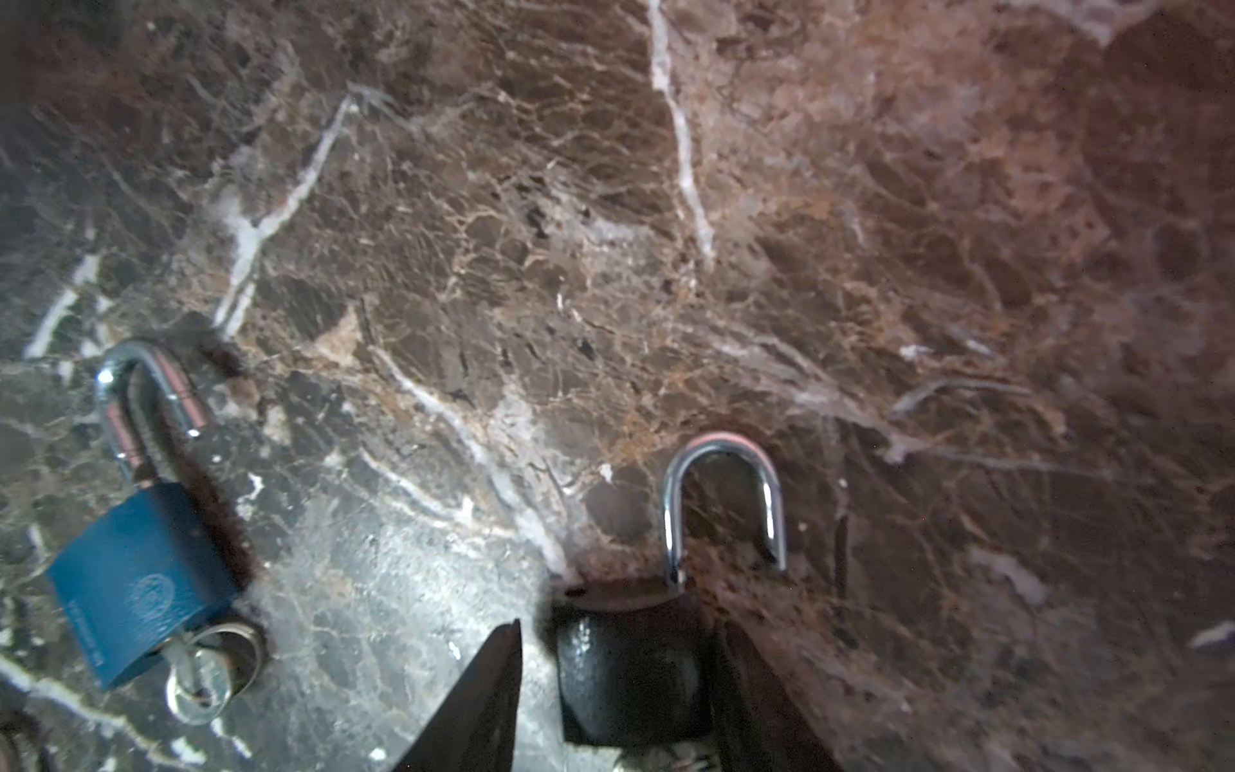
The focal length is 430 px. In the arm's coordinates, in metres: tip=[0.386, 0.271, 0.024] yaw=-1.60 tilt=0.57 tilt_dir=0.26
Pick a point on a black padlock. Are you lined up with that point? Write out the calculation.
Black padlock: at (628, 674)
Spot straight below the gripper: (607, 648)
Gap right in the image ≈ 0.005 m
Gap up in the image ≈ -0.003 m
Image right, in the arm's axes = (cos(yaw), sin(yaw)) = (cos(-1.60), sin(-1.60)) = (-0.029, -1.000)
Image up, in the arm's axes = (-sin(yaw), cos(yaw)) = (1.000, -0.029)
Move = gap right × image right + gap up × image up = 0.005 × (-0.029, -1.000) + (-0.003) × (1.000, -0.029) = (-0.003, -0.005) m
Goal = tip + move = (0.386, 0.271) + (-0.003, -0.005) = (0.383, 0.266) m
Length of the move = √((-0.003)² + (-0.005)²) = 0.006 m
Lined up (within 0.02 m)? 0.006 < 0.02, so yes
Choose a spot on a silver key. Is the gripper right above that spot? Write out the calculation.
Silver key: at (200, 674)
Spot straight below the gripper: (607, 648)
Gap right in the image ≈ -0.106 m
Gap up in the image ≈ -0.014 m
Image right, in the arm's axes = (cos(yaw), sin(yaw)) = (cos(-1.60), sin(-1.60)) = (-0.029, -1.000)
Image up, in the arm's axes = (-sin(yaw), cos(yaw)) = (1.000, -0.029)
Move = gap right × image right + gap up × image up = -0.106 × (-0.029, -1.000) + (-0.014) × (1.000, -0.029) = (-0.011, 0.106) m
Goal = tip + move = (0.386, 0.271) + (-0.011, 0.106) = (0.375, 0.377) m
Length of the move = √((-0.011)² + 0.106²) = 0.107 m
Lined up (within 0.02 m)? 0.107 ≥ 0.02, so no
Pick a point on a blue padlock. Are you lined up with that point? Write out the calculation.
Blue padlock: at (140, 581)
Spot straight below the gripper: (607, 648)
Gap right in the image ≈ -0.117 m
Gap up in the image ≈ 0.010 m
Image right, in the arm's axes = (cos(yaw), sin(yaw)) = (cos(-1.60), sin(-1.60)) = (-0.029, -1.000)
Image up, in the arm's axes = (-sin(yaw), cos(yaw)) = (1.000, -0.029)
Move = gap right × image right + gap up × image up = -0.117 × (-0.029, -1.000) + 0.010 × (1.000, -0.029) = (0.013, 0.117) m
Goal = tip + move = (0.386, 0.271) + (0.013, 0.117) = (0.399, 0.388) m
Length of the move = √(0.013² + 0.117²) = 0.118 m
Lined up (within 0.02 m)? 0.118 ≥ 0.02, so no
